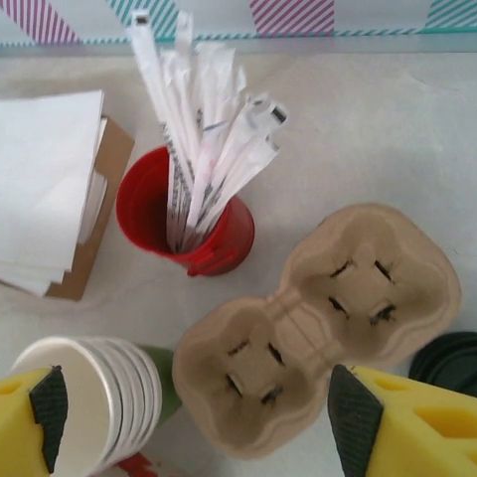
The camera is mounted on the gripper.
If a plate must go to the left of both the two-pocket pulp carrier near (x=314, y=318) and the black lid near (x=469, y=358) in the image, which one must it go beside, the two-pocket pulp carrier near (x=314, y=318) or the black lid near (x=469, y=358)?

the two-pocket pulp carrier

If I poke the left side of the black lid near (x=469, y=358), as seen in the image, does it move closer to the two-pocket pulp carrier near (x=314, y=318)?

no

